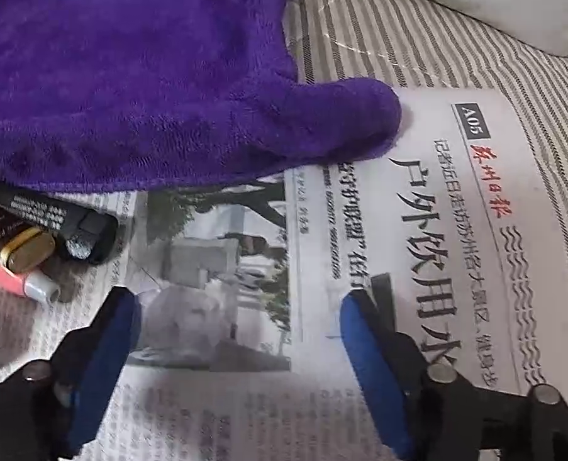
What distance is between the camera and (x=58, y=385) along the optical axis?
2.62 inches

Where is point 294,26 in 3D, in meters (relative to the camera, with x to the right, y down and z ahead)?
(0.008, -0.120, 0.207)

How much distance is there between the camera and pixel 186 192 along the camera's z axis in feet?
0.490

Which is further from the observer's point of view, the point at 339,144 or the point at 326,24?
the point at 326,24

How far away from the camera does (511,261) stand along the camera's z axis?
131 millimetres

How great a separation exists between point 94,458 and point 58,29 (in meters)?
0.257

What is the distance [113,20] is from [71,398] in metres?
0.232

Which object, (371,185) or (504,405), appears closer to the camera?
(504,405)

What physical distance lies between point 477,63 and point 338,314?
6.76 inches

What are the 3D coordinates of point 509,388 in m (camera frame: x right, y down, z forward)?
(0.080, 0.056, 0.111)

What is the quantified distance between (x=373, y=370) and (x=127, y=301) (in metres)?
0.070

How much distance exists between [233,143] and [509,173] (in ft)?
0.388

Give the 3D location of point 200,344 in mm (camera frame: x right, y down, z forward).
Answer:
(-27, 38, 122)

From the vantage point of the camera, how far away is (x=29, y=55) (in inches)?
7.66

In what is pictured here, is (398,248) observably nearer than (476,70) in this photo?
Yes

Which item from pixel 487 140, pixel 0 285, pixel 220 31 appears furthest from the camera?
pixel 220 31

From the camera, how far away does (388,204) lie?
0.146 m

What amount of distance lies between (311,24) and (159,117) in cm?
13.6

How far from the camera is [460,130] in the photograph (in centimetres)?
15.7

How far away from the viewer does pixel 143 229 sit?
142 mm

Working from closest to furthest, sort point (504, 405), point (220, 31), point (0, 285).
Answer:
point (504, 405), point (0, 285), point (220, 31)

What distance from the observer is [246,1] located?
0.655 ft

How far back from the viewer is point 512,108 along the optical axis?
0.160 m
